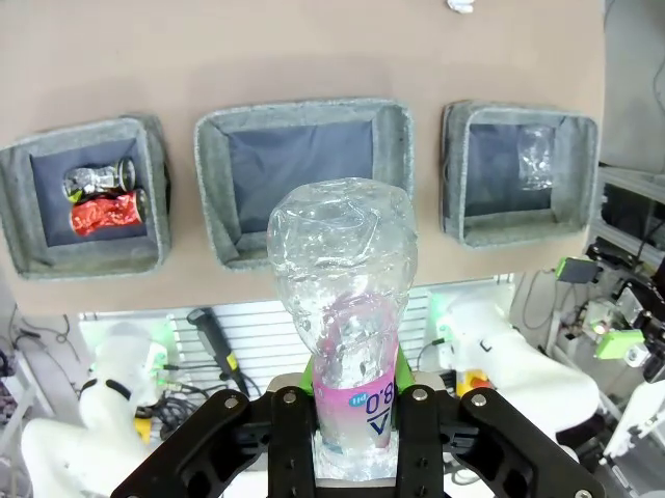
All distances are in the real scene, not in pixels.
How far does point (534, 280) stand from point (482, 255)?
55.03 inches

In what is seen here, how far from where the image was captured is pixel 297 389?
109 millimetres

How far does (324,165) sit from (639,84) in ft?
7.16

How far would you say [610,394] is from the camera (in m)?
2.44

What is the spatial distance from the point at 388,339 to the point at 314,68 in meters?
0.50

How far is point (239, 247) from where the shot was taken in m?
0.57

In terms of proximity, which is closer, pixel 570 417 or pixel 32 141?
pixel 32 141

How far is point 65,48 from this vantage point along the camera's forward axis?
410 mm

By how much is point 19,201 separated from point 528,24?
0.92 m

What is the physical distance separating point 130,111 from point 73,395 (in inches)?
76.66

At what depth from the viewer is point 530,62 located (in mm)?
539

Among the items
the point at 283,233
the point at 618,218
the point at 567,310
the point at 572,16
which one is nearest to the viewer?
the point at 283,233

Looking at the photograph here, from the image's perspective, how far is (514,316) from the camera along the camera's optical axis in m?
1.89

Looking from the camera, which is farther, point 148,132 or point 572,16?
point 572,16

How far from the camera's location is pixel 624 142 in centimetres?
162.0

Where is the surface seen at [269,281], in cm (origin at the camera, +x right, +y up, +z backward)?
(-11.0, -4.5, -62.2)

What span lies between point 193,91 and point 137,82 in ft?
0.30

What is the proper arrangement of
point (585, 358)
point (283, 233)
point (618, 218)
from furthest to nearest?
point (585, 358), point (618, 218), point (283, 233)

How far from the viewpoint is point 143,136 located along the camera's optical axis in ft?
1.41

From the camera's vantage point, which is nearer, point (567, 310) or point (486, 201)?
point (486, 201)

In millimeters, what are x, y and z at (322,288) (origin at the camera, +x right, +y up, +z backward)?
(-3, -9, -95)

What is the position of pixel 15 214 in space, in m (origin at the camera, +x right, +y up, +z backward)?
(-0.530, 0.067, -0.458)

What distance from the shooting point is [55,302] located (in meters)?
0.57
